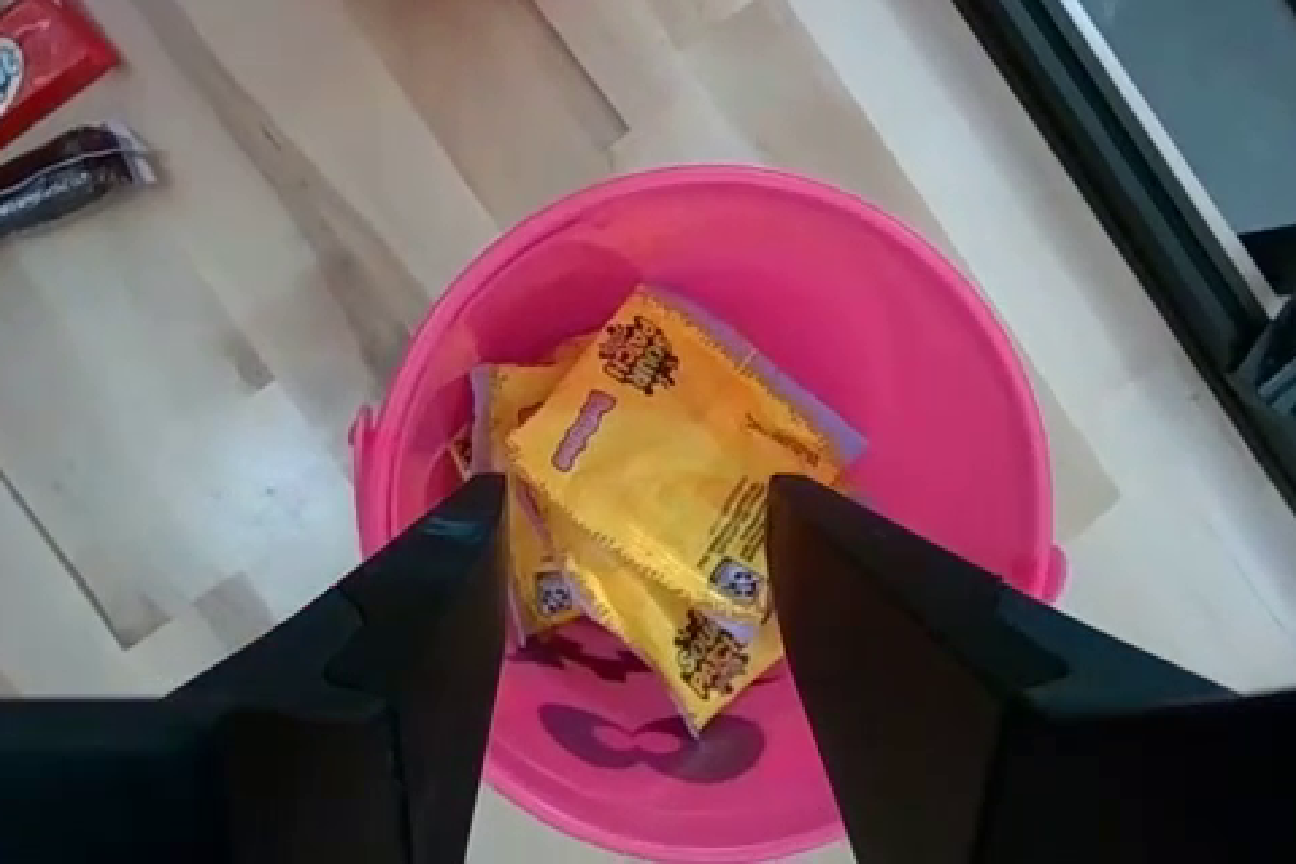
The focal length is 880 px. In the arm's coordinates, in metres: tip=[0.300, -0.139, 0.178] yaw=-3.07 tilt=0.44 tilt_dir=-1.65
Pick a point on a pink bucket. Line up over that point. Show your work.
Pink bucket: at (751, 241)
Going straight down, the gripper lands at: (582, 479)
Gap right in the image ≈ 0.038 m
Gap up in the image ≈ 0.058 m
Image right, in the arm's axes = (cos(yaw), sin(yaw)) = (cos(-3.07), sin(-3.07)) = (-0.997, -0.072)
Image up, in the arm's axes = (-sin(yaw), cos(yaw)) = (0.072, -0.997)
Move = gap right × image right + gap up × image up = 0.038 × (-0.997, -0.072) + 0.058 × (0.072, -0.997) = (-0.034, -0.061) m
New position = tip + move = (0.300, -0.139) + (-0.034, -0.061) = (0.266, -0.200) m
Length of the move = √((-0.034)² + (-0.061)²) = 0.070 m
Already lined up (within 0.02 m)? 0.070 ≥ 0.02, so no
